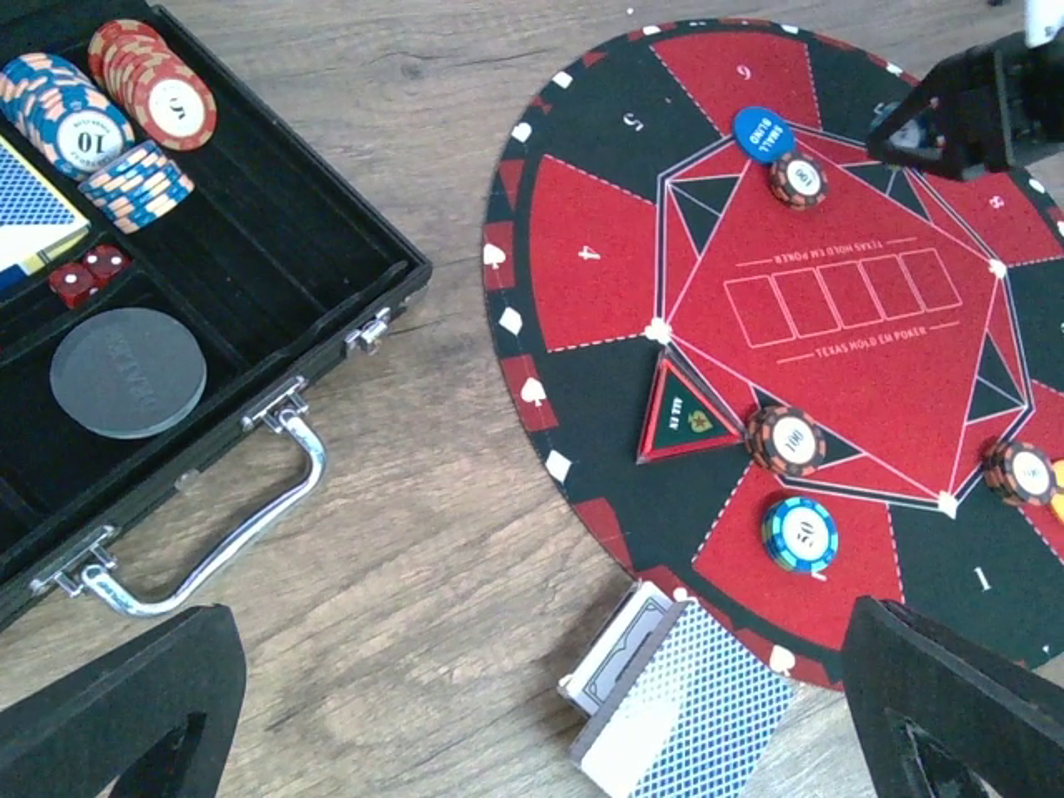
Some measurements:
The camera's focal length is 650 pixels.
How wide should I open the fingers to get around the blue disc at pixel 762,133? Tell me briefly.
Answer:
Approximately 1.7in.
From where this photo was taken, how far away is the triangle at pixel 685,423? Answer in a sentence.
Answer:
I'd estimate 14.2in.
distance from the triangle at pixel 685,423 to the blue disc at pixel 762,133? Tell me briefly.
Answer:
Best guess: 9.3in.
